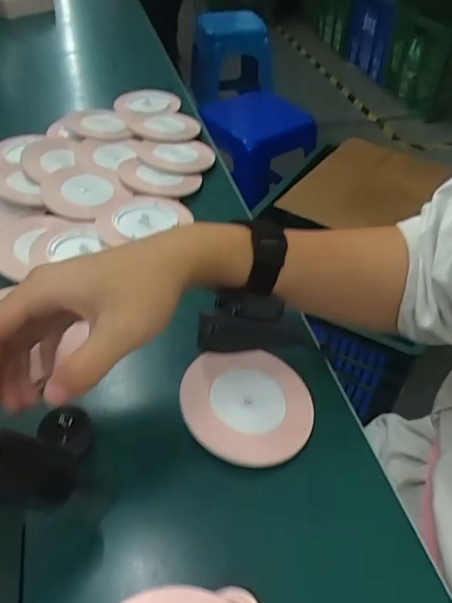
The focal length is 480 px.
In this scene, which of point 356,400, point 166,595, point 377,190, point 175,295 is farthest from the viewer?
point 377,190

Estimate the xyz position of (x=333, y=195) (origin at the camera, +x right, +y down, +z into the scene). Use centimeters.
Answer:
(25.9, -25.3, 114.8)

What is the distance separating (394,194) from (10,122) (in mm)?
1053

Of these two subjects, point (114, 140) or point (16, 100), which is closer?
point (114, 140)

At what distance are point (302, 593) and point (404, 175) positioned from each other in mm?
1068

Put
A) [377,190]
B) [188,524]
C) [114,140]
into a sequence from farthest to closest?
[377,190], [114,140], [188,524]

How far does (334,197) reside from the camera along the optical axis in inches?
45.25

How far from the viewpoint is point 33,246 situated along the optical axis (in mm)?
480

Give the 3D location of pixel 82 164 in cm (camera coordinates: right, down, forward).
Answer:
(-17.4, -16.6, 58.1)

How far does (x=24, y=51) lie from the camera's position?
1139mm

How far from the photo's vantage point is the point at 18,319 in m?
0.270

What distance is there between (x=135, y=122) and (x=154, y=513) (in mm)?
533

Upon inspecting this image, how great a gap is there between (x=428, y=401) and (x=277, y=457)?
69.8 cm

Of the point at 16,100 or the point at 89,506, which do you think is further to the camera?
the point at 16,100

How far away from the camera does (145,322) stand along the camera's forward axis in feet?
0.893

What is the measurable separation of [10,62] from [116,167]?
32.55 inches

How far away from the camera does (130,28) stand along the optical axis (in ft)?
3.290

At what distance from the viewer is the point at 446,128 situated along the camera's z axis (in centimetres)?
202.7

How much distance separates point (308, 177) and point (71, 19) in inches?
27.89

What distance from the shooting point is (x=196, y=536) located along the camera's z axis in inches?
12.33

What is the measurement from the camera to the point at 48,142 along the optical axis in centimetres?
61.2

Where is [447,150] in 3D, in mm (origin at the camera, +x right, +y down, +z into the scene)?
(871, -593, 1877)

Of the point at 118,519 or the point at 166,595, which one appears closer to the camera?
the point at 166,595
